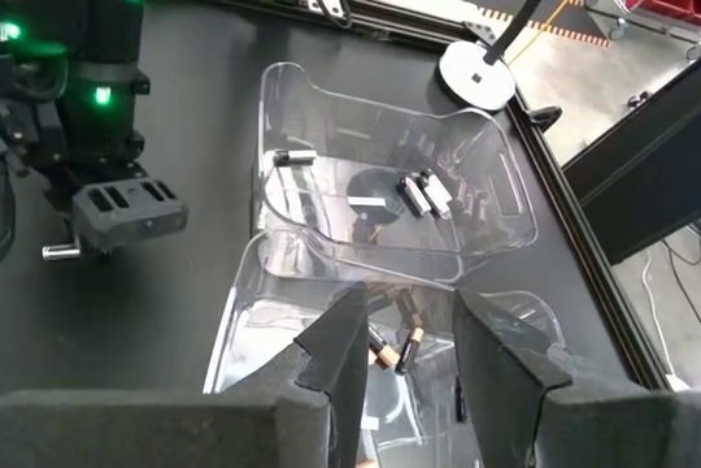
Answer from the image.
(1) For reaching the silver battery seen at column 412, row 190, does the copper-tipped battery seen at column 416, row 337 go up or down in the picture?
Solution: up
(2) What lateral direction should the gripper take to retreat from the copper-tipped battery seen at column 416, row 337?
Solution: left
(3) which direction should the gripper slide sideways so it gets farther from the silver battery seen at column 412, row 190?
Solution: left
